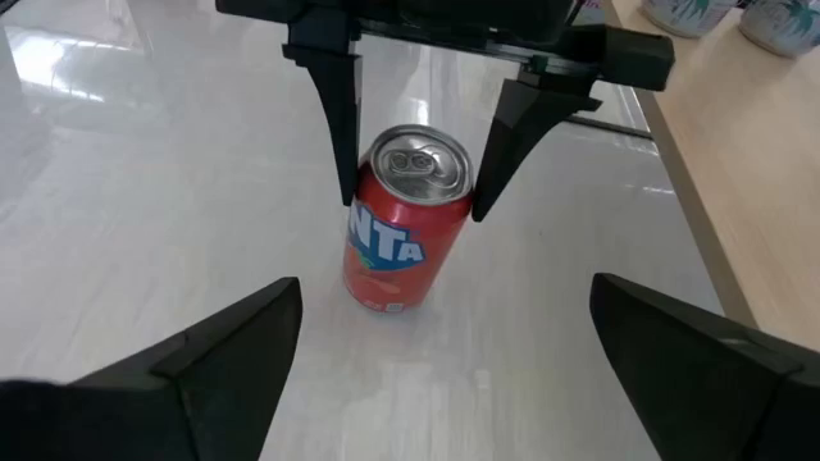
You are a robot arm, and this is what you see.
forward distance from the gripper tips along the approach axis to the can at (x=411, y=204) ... 3.9 inches
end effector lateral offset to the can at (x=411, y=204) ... left 0.4 inches
